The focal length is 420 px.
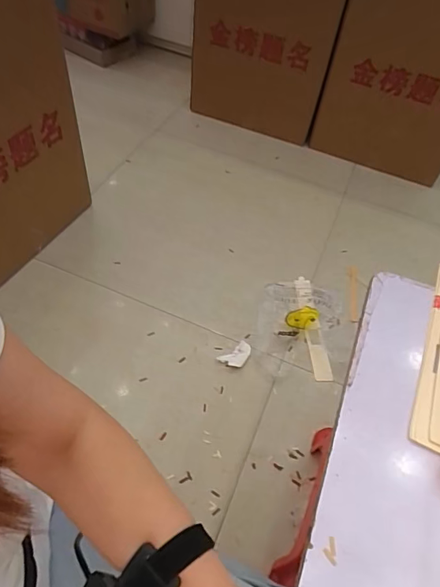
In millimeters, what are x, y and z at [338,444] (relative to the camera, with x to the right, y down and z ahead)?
(140, 178, 502)

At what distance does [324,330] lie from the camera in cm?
121.4

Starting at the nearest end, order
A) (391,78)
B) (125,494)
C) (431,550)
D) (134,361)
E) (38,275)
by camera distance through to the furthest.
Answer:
1. (125,494)
2. (431,550)
3. (134,361)
4. (38,275)
5. (391,78)

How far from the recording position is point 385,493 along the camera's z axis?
0.47 m

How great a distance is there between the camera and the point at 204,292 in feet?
4.15

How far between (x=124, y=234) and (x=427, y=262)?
39.65 inches

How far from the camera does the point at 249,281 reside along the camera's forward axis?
1297mm

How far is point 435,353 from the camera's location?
59.5 centimetres

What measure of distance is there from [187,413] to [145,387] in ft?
0.41

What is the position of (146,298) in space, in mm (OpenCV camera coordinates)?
(-211, 16, 1218)

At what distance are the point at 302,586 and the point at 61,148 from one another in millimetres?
1166

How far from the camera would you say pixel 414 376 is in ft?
1.86

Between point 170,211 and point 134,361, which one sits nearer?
point 134,361

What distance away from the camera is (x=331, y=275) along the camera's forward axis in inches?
51.73

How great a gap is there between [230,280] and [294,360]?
32.3cm

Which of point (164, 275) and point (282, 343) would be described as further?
point (164, 275)

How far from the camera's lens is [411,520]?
45.7 cm

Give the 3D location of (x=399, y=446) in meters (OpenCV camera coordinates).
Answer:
(0.215, 0.183, 0.508)

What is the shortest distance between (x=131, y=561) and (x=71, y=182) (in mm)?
1114

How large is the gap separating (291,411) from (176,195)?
888mm

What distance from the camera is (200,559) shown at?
0.953 feet

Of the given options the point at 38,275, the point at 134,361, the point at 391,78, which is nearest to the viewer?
the point at 134,361

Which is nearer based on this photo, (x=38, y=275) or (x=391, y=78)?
(x=38, y=275)
